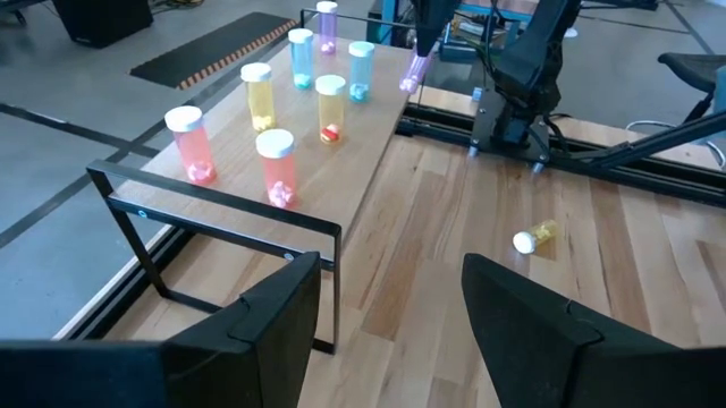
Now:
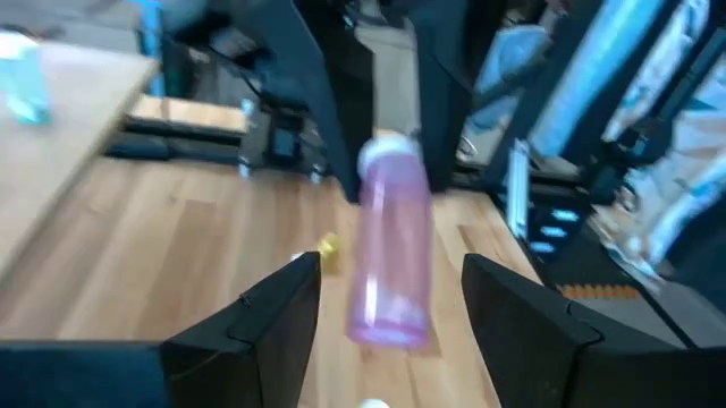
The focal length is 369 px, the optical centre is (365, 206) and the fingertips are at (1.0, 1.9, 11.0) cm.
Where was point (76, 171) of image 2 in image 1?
[386, 144]
